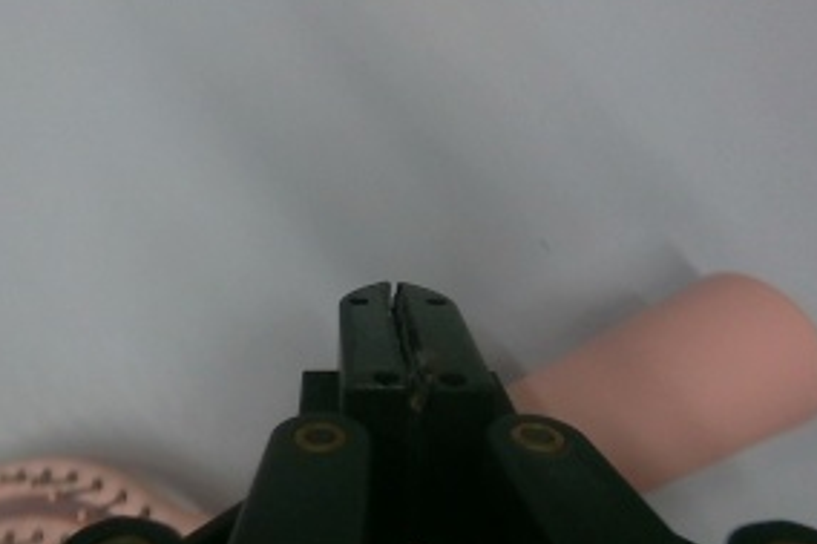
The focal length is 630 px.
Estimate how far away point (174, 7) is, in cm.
13.4
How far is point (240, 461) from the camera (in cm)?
11.6
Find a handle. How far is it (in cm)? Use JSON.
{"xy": [671, 378], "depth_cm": 11.5}
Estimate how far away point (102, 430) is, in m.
0.12
